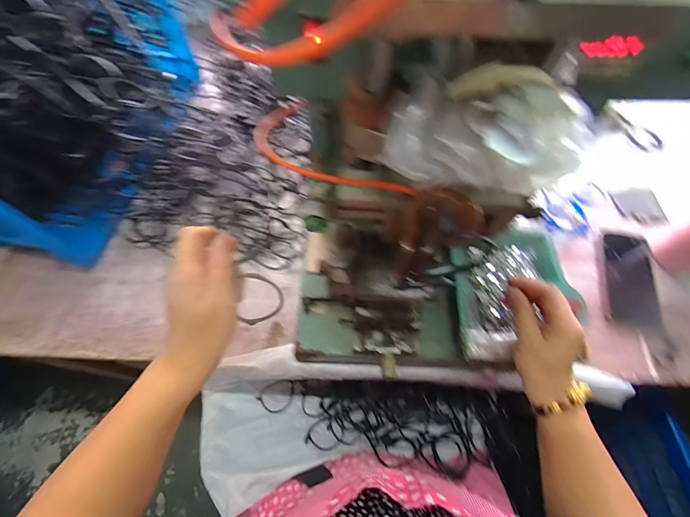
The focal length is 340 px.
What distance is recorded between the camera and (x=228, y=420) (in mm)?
564

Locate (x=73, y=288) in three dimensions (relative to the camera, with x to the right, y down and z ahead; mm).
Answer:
(-426, 47, 527)

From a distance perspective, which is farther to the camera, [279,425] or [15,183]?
[279,425]

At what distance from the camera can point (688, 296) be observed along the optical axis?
526 mm

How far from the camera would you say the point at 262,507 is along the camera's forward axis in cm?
45.7

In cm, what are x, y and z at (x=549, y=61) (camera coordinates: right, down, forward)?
(10.1, -9.7, 16.6)

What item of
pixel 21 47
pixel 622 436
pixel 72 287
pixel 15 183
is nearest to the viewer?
pixel 21 47

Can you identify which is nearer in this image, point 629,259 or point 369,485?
point 369,485

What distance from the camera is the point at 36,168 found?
0.45 m

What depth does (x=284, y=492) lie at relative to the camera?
17.65 inches

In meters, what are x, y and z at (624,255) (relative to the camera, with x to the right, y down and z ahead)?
(0.447, -0.005, 0.538)

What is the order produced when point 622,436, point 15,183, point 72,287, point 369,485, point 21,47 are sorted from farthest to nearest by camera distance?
point 622,436, point 72,287, point 15,183, point 21,47, point 369,485

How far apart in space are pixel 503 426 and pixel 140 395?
23.74 inches

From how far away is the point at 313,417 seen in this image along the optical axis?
58.1 cm

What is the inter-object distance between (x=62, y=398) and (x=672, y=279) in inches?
67.27

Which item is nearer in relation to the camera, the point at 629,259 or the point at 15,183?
the point at 15,183

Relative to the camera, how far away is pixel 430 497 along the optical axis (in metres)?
0.26

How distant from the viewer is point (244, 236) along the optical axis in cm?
56.1

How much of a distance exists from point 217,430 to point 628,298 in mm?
679

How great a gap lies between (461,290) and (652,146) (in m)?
0.58

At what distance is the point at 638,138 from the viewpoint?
69.2cm

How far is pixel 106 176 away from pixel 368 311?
486mm

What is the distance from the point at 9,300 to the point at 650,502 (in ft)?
4.74
